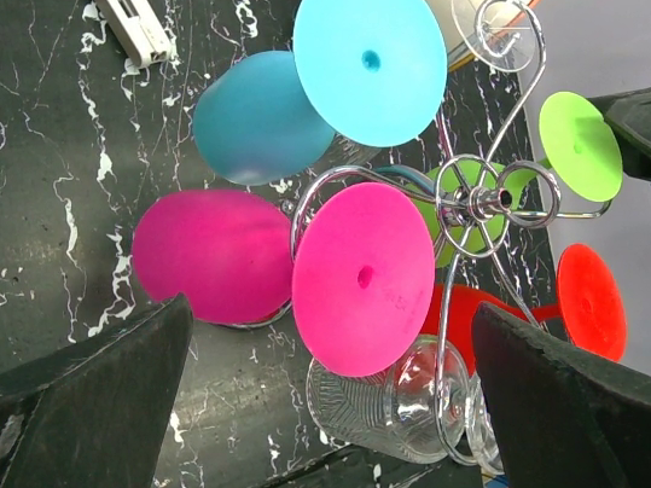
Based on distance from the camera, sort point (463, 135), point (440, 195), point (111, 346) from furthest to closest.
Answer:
point (463, 135)
point (440, 195)
point (111, 346)

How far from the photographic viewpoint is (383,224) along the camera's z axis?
0.186m

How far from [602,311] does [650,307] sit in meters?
0.593

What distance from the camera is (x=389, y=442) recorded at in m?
0.243

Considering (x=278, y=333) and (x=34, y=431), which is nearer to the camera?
(x=34, y=431)

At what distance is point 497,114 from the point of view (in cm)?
80.8

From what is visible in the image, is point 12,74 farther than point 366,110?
Yes

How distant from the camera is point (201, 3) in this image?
20.94 inches

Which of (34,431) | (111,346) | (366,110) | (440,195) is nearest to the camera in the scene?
(34,431)

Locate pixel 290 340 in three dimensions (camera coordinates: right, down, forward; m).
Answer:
(-0.039, 0.109, 0.538)

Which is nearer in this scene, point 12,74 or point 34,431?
point 34,431

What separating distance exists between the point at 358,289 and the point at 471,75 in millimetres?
709

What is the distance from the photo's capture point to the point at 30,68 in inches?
16.97

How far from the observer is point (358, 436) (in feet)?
0.859

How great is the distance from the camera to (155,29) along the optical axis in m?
0.470

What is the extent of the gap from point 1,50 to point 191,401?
1.203ft

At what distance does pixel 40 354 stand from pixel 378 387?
12.56 inches

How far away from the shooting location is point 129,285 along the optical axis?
0.453 m

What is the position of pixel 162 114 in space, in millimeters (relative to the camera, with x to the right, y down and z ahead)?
(-169, -135, 492)

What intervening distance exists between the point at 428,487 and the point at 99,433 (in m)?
0.622

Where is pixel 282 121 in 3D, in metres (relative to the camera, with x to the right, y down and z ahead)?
(-0.023, -0.066, 0.255)

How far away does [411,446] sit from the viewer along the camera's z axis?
23.7 cm

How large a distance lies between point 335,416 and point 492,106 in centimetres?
68.9
